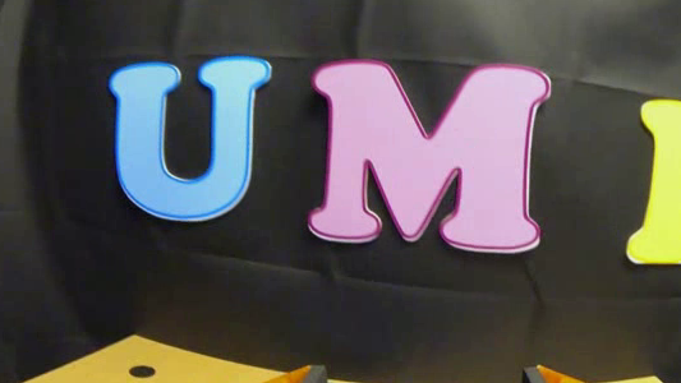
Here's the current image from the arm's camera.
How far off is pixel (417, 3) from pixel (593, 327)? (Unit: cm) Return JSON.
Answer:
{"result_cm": 69.5}
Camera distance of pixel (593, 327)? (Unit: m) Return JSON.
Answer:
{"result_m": 0.569}
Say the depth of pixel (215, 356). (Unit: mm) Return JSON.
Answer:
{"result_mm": 766}
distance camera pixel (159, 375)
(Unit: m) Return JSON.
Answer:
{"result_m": 0.654}
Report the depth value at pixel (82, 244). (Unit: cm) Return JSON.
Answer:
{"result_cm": 76.9}
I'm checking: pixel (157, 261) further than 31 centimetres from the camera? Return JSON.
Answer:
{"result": true}
